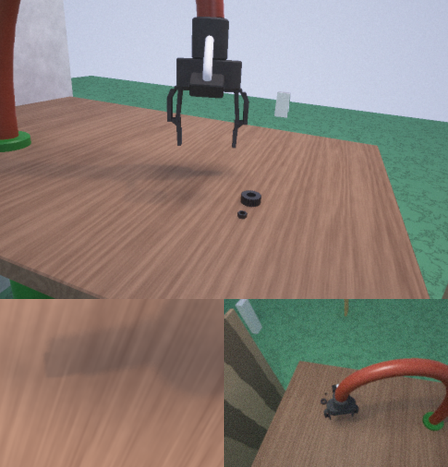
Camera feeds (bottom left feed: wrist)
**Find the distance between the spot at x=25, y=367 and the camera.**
18.1 centimetres.

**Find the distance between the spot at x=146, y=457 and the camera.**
20.7 centimetres.

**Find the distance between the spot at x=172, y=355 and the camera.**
17.8 centimetres.

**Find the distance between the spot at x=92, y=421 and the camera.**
19.6 centimetres.

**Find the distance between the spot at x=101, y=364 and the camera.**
18.0 centimetres.

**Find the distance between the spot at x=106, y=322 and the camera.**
17.1 centimetres.

